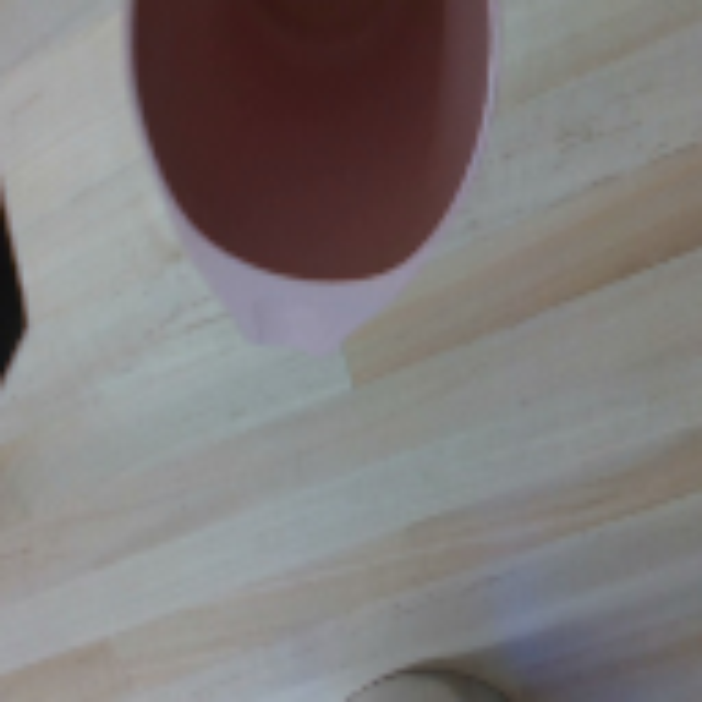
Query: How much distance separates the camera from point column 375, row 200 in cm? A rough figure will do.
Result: 17
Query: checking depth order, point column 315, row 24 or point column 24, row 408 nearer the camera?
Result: point column 315, row 24
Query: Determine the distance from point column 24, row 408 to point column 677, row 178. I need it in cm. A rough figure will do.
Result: 28
